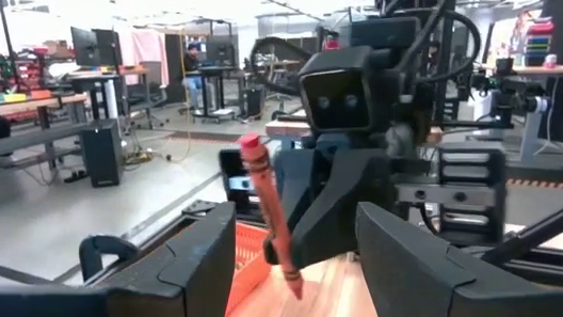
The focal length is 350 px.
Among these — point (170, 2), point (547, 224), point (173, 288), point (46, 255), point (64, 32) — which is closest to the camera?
point (173, 288)

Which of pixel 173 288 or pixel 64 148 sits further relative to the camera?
pixel 64 148

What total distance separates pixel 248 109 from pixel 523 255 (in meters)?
5.639

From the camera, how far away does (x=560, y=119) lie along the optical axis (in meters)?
3.747

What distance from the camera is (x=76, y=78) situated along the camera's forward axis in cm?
369.3

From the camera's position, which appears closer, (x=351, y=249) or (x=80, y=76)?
(x=351, y=249)

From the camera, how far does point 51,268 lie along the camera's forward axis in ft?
6.718

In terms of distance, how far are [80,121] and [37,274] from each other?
2.147 metres

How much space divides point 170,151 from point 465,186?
4.573 m

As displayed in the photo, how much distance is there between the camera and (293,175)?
0.205 metres

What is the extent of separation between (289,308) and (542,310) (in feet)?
1.411

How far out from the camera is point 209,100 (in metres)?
5.875

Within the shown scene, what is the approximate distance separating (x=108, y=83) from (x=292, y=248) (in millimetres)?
4735

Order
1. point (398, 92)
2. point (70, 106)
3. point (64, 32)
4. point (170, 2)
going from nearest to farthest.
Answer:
point (398, 92) → point (70, 106) → point (64, 32) → point (170, 2)

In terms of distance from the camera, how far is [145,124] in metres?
5.684

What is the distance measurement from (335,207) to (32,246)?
2805 mm

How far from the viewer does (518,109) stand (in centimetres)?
140.7

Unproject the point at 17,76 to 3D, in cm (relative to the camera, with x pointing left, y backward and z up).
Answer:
(255.2, -321.5, 79.5)

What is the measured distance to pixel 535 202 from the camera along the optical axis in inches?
107.15

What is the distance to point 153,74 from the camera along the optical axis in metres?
5.308

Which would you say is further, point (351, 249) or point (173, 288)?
point (351, 249)

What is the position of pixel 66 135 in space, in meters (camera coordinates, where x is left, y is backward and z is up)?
(2.050, -3.200, 0.225)

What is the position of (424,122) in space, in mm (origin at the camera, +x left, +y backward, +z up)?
(-134, -328, 34)
